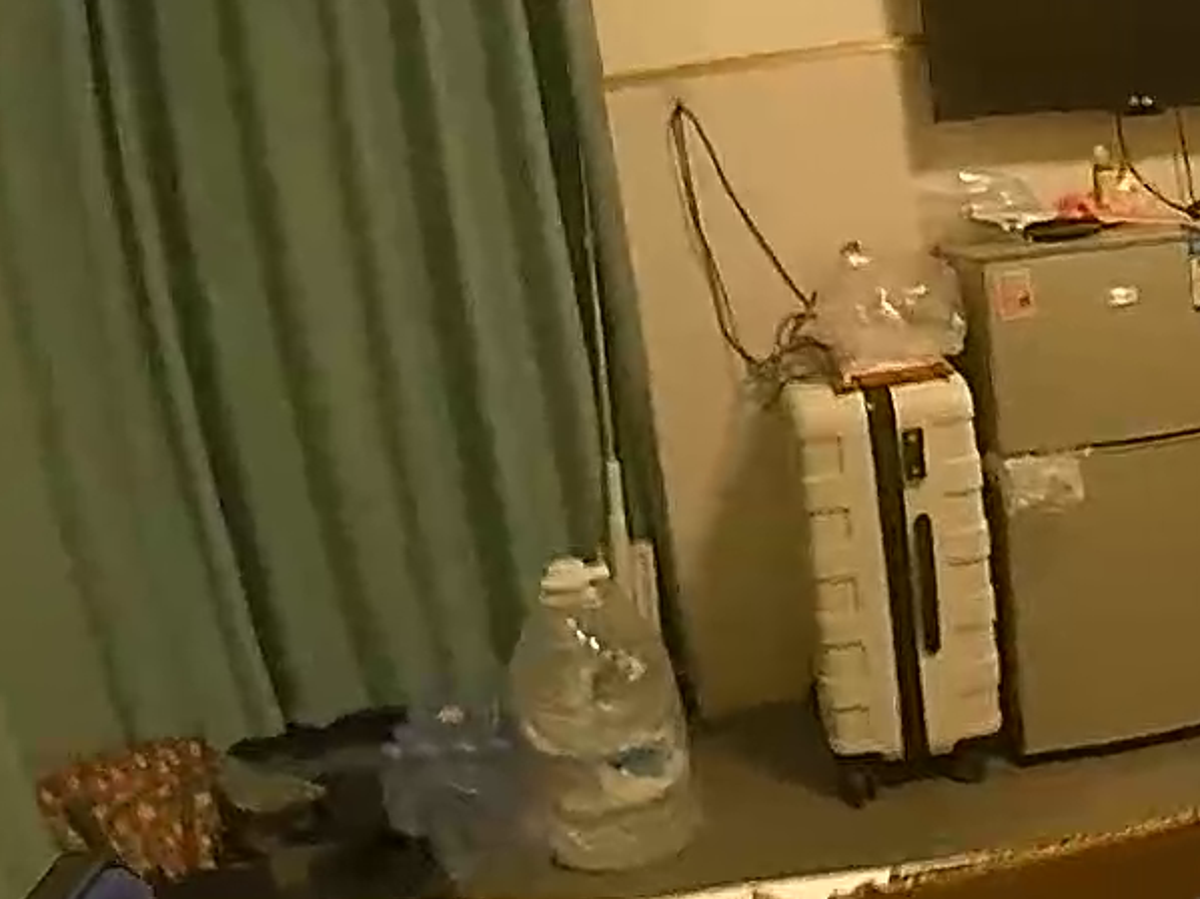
Q: From the middle of the image, which direction, right or left, should a sideways sweep go so that it meets the small grey fridge at (1104, 347) on its way to the border?
A: right
Q: If something struck the white suitcase at (904, 599) on its right as seen in the photo, would the white suitcase at (904, 599) move toward the edge or the middle of the frame?
A: the middle
Q: In normalised coordinates running from -1 at the left edge to +1 at the right edge, is the small grey fridge at (1104, 347)'s horizontal coordinate positive or negative?
A: positive
